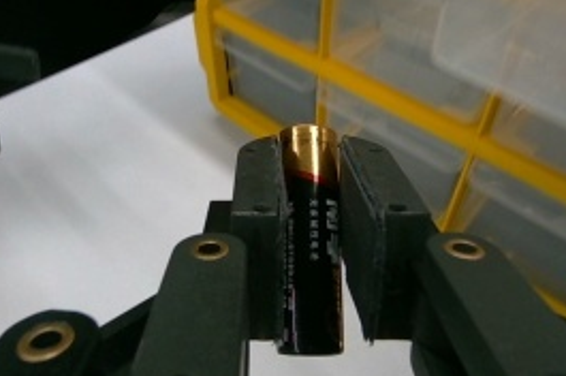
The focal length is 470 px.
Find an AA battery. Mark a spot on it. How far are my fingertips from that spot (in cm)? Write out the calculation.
Where the fingertips would meet: pixel (307, 174), depth ≈ 11.2 cm
AA battery: pixel (310, 336), depth ≈ 9.1 cm
Forward = object depth − fingertip depth = 9.1 − 11.2 = -2.1 cm
Right of the fingertips ≈ -0.1 cm
Down from the fingertips ≈ 3.1 cm
Distance = √(forward² + right² + down²) = √((-2.1)² + (-0.1)² + 3.1²) = 3.7 cm
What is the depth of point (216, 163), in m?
0.431
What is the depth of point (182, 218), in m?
0.385
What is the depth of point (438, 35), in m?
0.156
